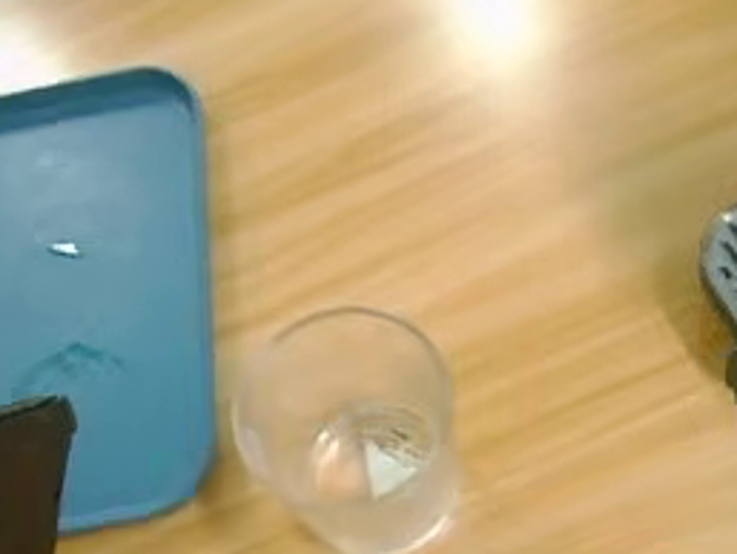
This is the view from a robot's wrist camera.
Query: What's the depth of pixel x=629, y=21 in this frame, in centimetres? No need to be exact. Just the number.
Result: 44
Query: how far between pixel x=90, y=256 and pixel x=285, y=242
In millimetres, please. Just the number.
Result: 95
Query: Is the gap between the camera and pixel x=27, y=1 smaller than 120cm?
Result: yep
